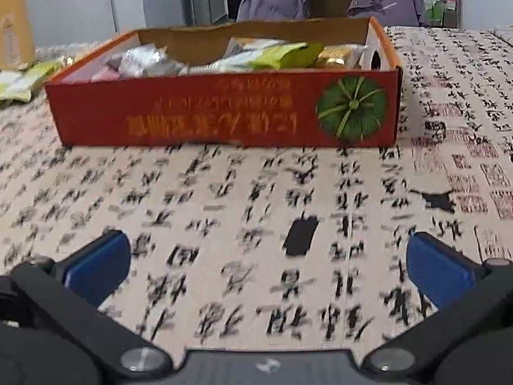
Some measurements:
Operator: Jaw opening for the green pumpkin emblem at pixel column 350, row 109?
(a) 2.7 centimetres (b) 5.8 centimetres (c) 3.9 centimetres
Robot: b
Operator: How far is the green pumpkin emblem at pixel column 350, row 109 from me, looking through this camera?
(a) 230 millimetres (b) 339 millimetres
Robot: b
